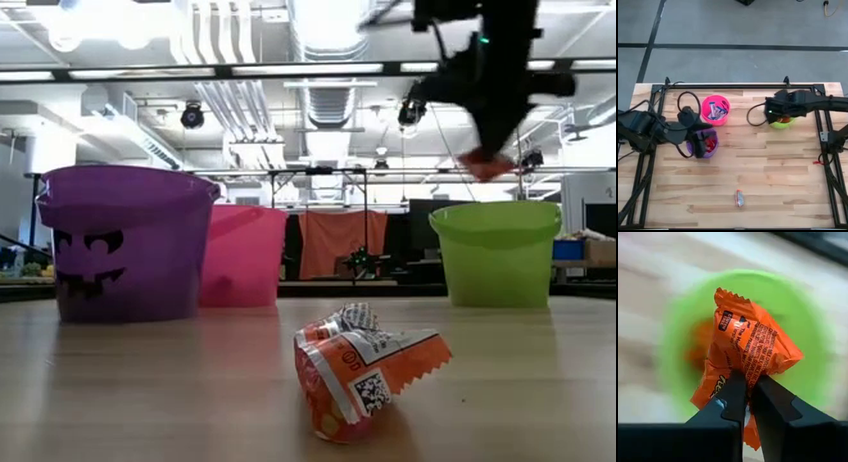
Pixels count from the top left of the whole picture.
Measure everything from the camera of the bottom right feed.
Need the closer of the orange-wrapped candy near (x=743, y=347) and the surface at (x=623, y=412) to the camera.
The orange-wrapped candy near (x=743, y=347) is closest.
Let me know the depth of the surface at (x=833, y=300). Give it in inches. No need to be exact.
Estimated at 13 inches.
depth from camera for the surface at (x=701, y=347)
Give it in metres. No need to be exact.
About 0.26 metres from the camera.
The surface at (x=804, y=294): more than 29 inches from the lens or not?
no
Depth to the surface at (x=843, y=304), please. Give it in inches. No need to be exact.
I'd estimate 13 inches.
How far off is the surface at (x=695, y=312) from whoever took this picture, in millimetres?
The depth is 220 millimetres.
